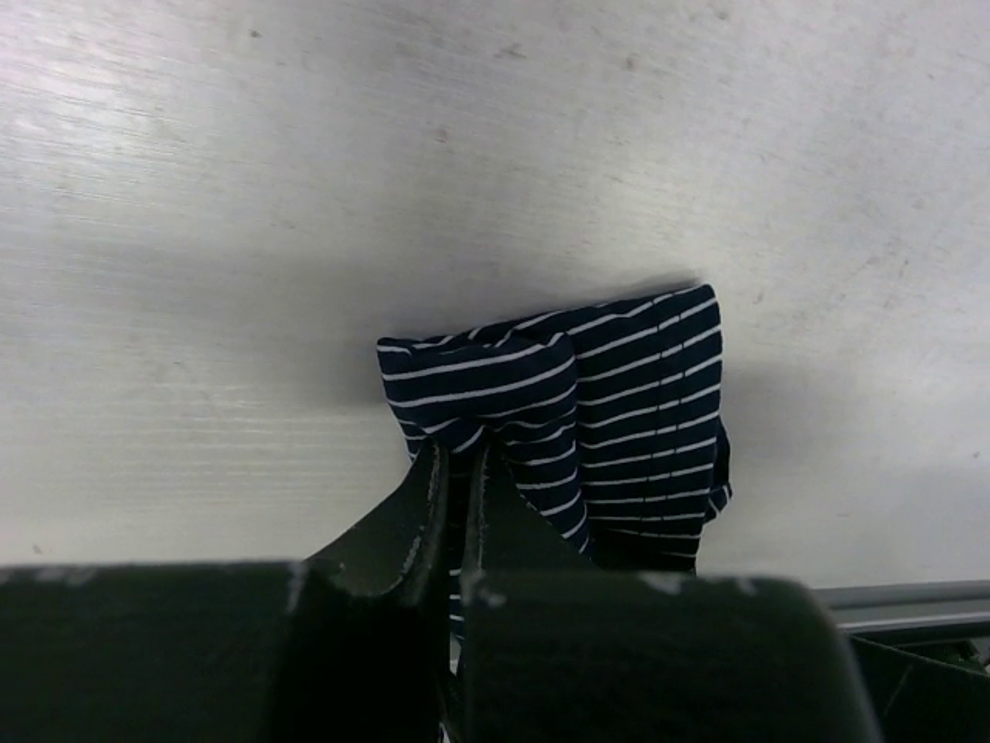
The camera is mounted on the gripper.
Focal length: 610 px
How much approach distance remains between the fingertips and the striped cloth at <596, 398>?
Around 1.6 cm to go.
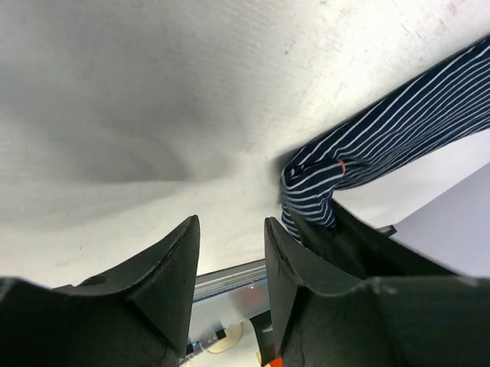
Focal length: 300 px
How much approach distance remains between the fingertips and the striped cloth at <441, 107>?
Around 9.1 cm to go.
